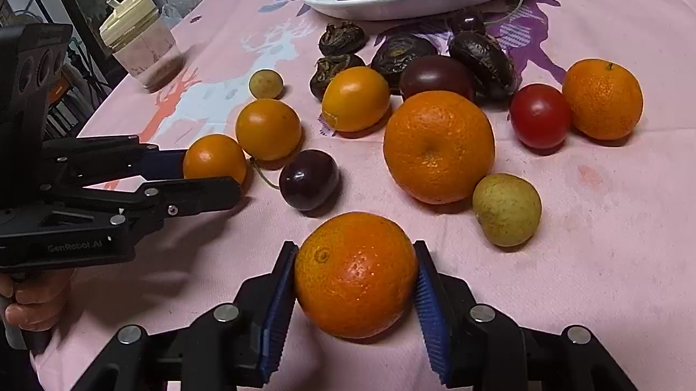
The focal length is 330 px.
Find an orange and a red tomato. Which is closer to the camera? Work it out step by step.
Orange: pixel (354, 270), depth ≈ 9.5 cm
Red tomato: pixel (541, 118), depth ≈ 12.9 cm
Depths: 9.5 < 12.9
Closer: orange
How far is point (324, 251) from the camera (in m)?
0.102
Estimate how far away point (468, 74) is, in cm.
15.1
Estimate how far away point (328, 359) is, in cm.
10.7
